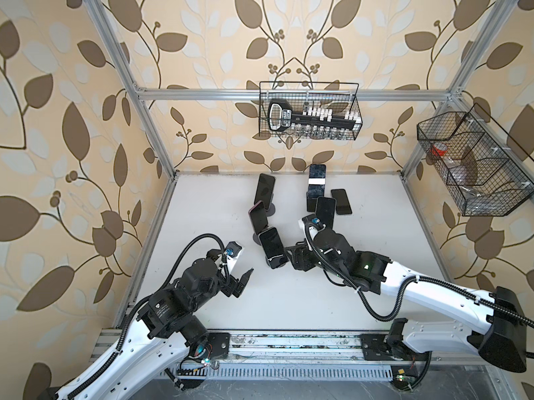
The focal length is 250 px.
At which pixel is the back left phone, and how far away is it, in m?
(265, 185), 1.001 m
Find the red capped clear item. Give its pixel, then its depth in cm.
(439, 148), 89.3 cm
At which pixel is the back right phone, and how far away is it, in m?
(317, 173), 1.030 m
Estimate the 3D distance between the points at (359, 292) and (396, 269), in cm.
9.0
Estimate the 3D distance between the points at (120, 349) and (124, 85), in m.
0.862
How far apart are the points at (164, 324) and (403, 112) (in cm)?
109.3
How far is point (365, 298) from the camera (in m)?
0.515
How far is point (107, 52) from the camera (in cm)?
81.3
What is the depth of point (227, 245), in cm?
61.0
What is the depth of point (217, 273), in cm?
60.5
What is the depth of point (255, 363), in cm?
72.8
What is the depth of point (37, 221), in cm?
57.4
